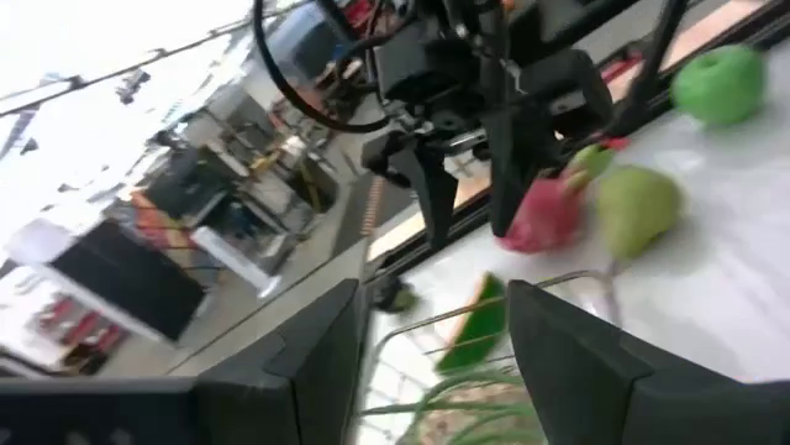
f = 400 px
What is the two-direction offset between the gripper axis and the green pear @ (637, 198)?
Right 22.0cm; down 5.0cm

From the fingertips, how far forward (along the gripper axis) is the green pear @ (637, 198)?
Approximately 27.4cm

